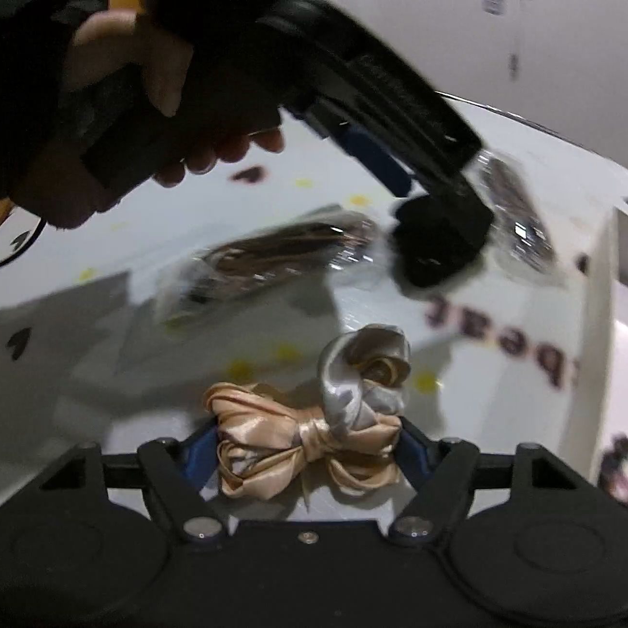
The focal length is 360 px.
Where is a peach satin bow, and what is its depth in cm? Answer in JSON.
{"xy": [269, 439], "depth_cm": 12.2}
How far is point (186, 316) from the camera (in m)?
0.210
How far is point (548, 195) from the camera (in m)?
0.259
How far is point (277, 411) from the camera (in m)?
0.129
